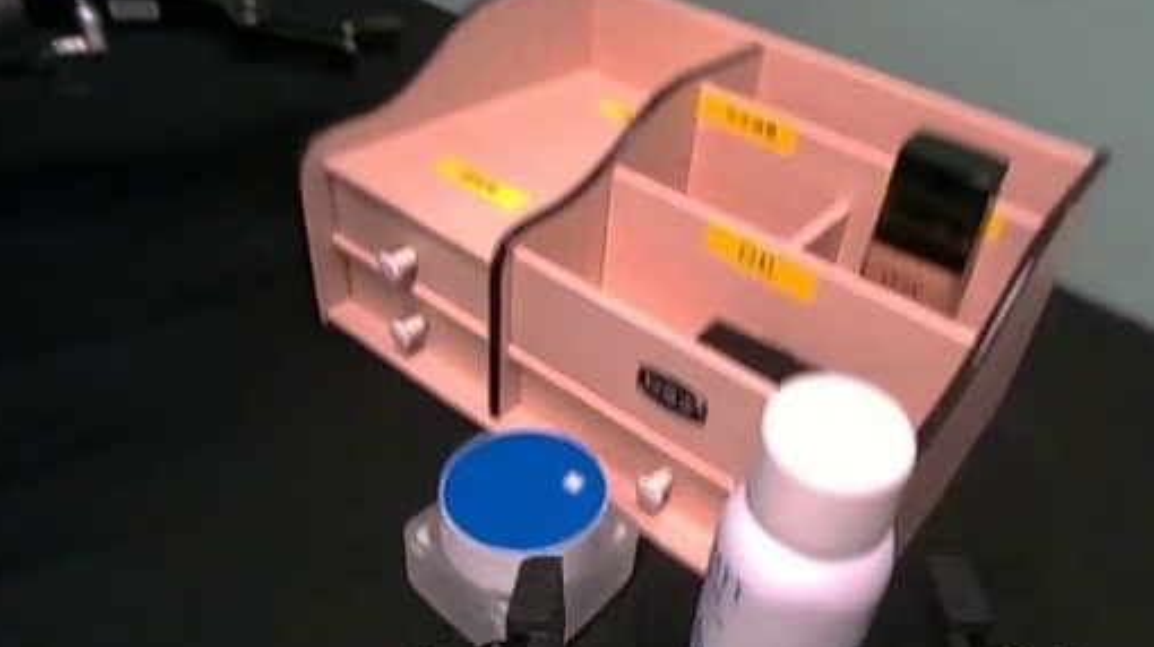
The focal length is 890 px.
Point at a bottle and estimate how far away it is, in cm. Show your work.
Pixel: (786, 593)
Edge pixels: (711, 560), (878, 601)
Span in the image = sqrt((878 - 711)**2 + (601 - 560)**2) = 172 px
Physical span ~ 4.0 cm
Depth = focal length * physical span / span in the image = 890 * 4.0 / 172 = 20.7 cm
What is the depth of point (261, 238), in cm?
46.6
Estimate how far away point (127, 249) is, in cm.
44.3
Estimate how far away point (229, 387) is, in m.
0.38
